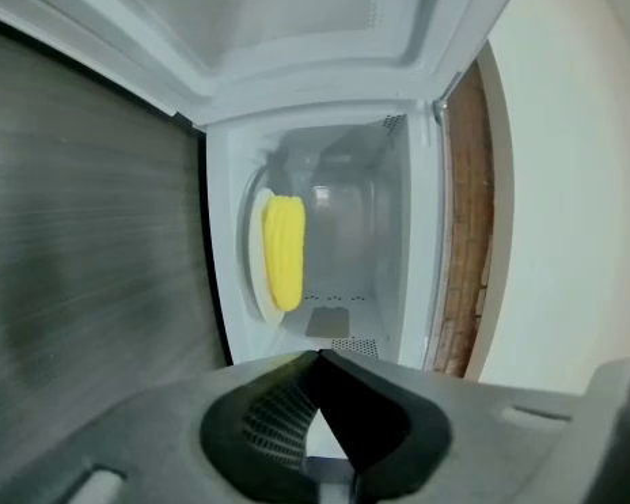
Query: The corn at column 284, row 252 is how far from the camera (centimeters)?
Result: About 24.4 cm
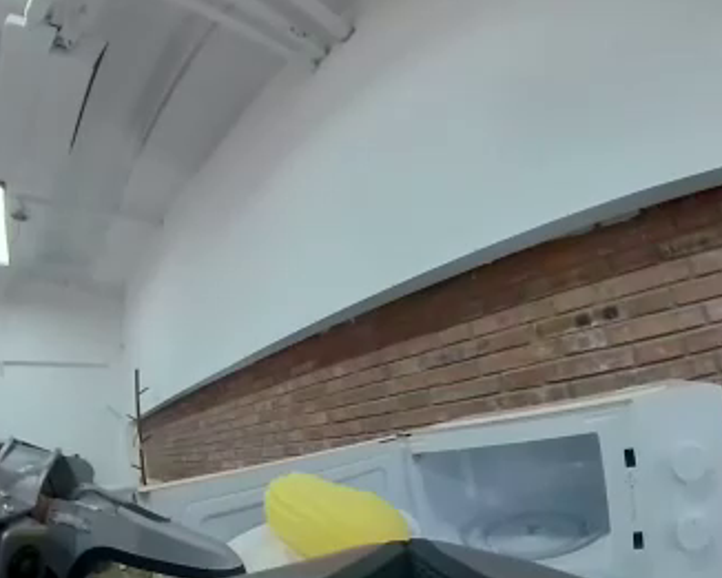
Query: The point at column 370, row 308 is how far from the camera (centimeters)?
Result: About 118.3 cm
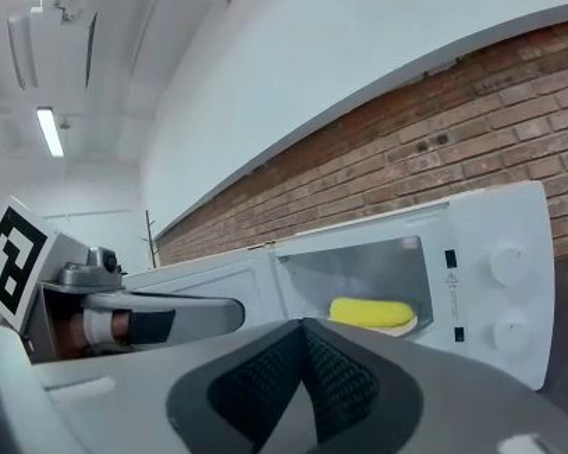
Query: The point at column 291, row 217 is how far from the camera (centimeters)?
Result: About 107.7 cm
